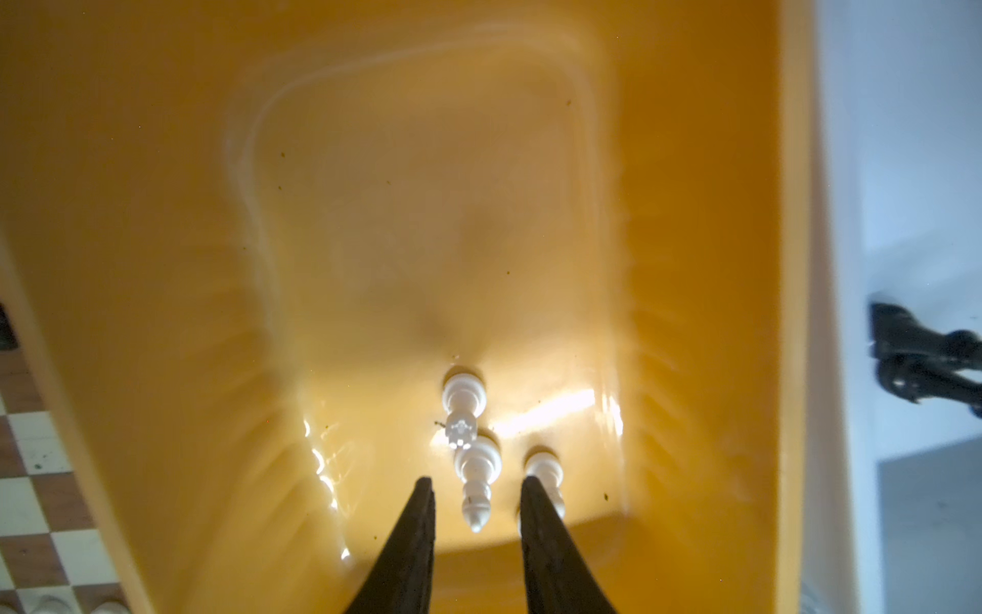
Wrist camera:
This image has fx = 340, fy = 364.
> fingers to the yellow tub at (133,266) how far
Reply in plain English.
The gap is 11.0 centimetres.
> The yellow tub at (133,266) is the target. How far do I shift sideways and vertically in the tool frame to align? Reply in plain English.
It's 9.2 centimetres left and 5.4 centimetres up in the gripper's frame.
